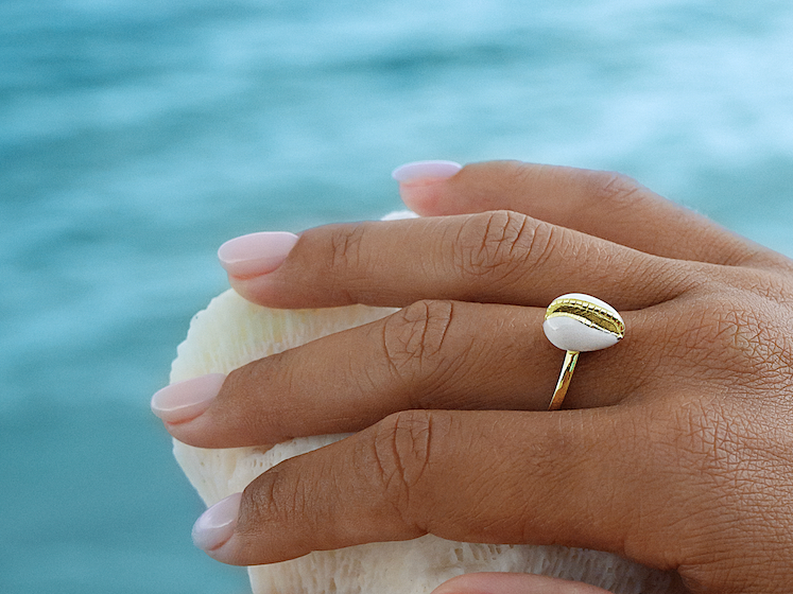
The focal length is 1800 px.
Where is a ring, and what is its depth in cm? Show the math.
Location: (580, 333)
Edge pixels: (550, 409), (593, 296)
Size in pixels = √((593 - 550)² + (409 - 296)²) = 121 px
Physical size ≈ 1.9 cm
Distance = focal length × physical size / size in pixels = 1800 × 1.9 / 121 = 28.3 cm
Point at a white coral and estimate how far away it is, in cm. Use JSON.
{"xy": [383, 569], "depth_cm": 29.1}
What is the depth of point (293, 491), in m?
0.285
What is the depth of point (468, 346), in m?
0.288
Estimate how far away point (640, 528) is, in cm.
27.3
